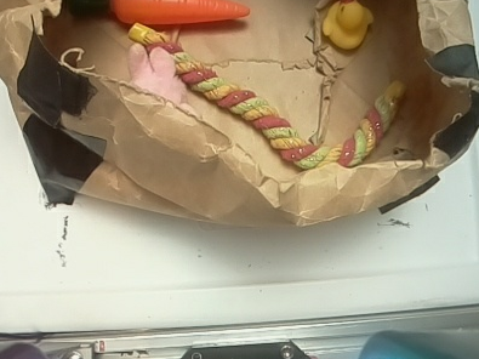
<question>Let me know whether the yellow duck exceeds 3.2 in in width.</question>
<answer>no</answer>
